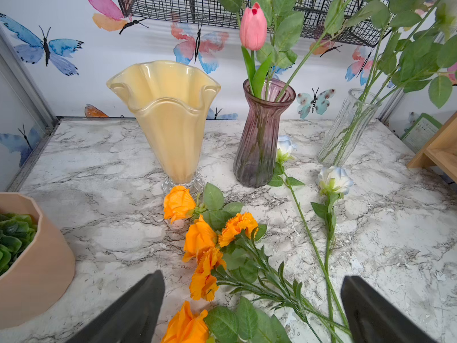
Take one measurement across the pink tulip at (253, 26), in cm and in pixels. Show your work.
True size ≈ 3.6 cm
Edge pixels: (240, 25), (266, 27)
Size in pixels = √((266 − 240)² + (27 − 25)²) = 26 px
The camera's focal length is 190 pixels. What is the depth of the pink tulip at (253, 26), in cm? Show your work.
Depth = focal length × true size ÷ size in pixels = 190 × 3.6 ÷ 26 = 26.3 cm
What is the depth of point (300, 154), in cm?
58.4
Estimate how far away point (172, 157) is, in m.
0.33
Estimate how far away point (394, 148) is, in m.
0.69
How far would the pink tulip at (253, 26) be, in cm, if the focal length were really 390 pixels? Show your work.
Depth = focal length × true size ÷ size in pixels = 390 × 3.6 ÷ 26 = 54.0 cm
